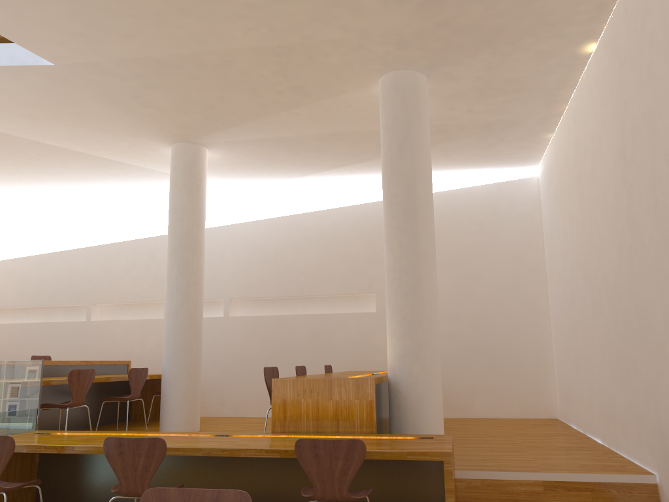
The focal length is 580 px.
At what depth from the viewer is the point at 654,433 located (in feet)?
11.9

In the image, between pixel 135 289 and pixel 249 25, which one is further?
pixel 135 289

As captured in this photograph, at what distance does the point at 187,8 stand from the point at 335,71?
1382 mm

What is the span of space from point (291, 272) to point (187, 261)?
1995 mm

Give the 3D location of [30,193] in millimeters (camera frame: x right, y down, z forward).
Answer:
(-4580, -861, 8725)

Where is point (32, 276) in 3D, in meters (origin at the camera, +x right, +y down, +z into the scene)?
(-4.72, 0.40, 9.05)

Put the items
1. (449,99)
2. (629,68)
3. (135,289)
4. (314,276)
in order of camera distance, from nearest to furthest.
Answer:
(629,68) < (449,99) < (314,276) < (135,289)

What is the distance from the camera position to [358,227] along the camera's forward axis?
26.6 feet

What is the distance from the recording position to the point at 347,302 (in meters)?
8.18

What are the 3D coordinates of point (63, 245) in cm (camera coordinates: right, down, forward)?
(-430, -9, 918)

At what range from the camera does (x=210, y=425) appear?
6888 millimetres

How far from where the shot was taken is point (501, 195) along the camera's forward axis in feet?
25.6

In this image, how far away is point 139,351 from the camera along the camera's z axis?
845cm

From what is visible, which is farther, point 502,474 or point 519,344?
point 519,344

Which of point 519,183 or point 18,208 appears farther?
point 18,208

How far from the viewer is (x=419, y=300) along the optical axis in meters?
4.57

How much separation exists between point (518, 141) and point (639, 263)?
3.23 metres

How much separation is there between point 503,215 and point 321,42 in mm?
4124

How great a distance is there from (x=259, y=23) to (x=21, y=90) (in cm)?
280

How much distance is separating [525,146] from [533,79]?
184 centimetres

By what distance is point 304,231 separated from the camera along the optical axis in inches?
326

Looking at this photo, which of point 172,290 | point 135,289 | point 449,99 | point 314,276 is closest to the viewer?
point 449,99

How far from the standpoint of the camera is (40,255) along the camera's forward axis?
909cm
